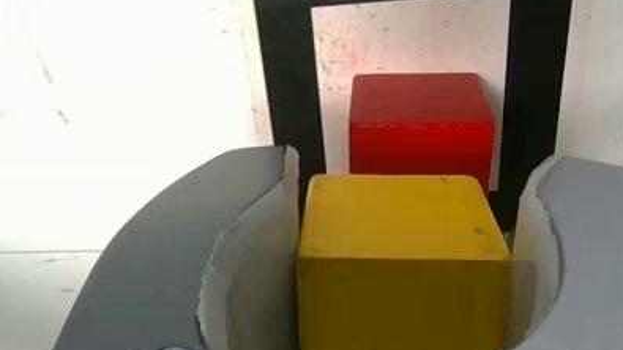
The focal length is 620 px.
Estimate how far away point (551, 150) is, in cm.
21.3
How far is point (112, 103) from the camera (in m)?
0.221
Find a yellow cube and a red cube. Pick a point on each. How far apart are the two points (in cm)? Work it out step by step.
Yellow cube: at (404, 265), depth ≈ 11.3 cm
Red cube: at (418, 123), depth ≈ 16.9 cm
Gap in the image plane ≈ 3.7 cm
Depth gap = 16.9 − 11.3 = 5.6 cm
Total distance = √(gap in the image plane² + depth gap²) = √(3.7² + 5.6²) = 6.7 cm
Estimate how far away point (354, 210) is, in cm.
13.1
